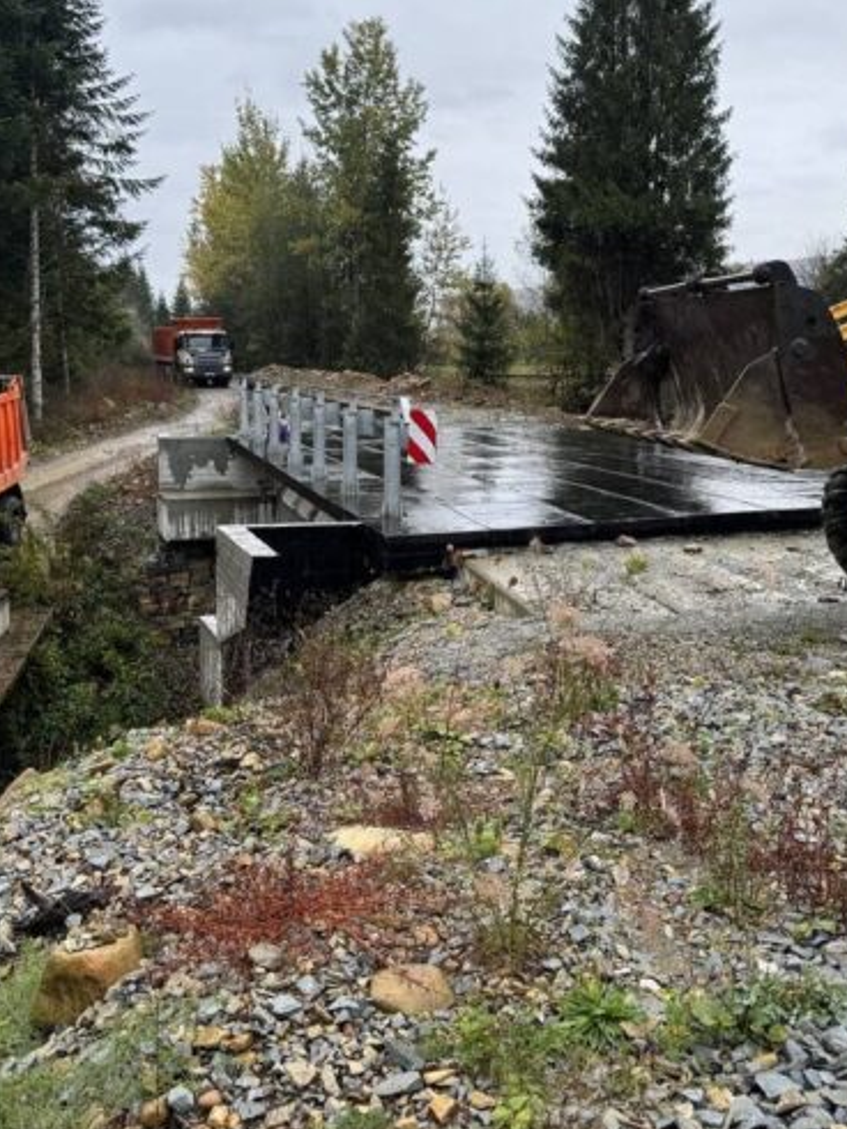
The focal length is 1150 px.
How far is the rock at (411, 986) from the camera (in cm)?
343.8
